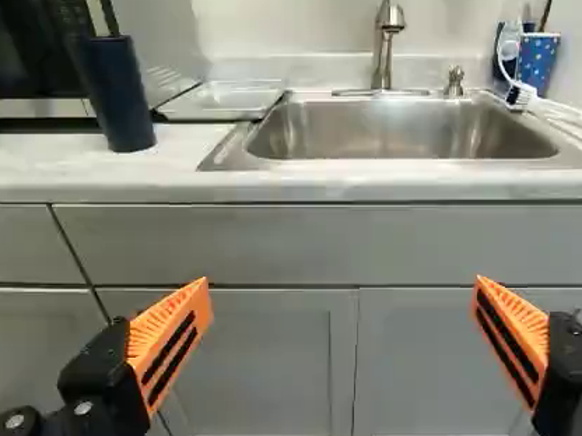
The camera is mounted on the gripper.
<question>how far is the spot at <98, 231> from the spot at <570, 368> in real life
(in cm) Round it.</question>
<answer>Approximately 56 cm.</answer>
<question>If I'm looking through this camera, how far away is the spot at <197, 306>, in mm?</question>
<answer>Approximately 175 mm.</answer>
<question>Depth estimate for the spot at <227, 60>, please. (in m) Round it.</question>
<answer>Approximately 0.89 m.</answer>
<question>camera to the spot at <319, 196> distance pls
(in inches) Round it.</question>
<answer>Approximately 17 in.</answer>
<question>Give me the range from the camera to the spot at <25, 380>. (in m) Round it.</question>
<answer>Approximately 0.70 m.</answer>
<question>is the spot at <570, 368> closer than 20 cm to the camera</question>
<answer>Yes.</answer>
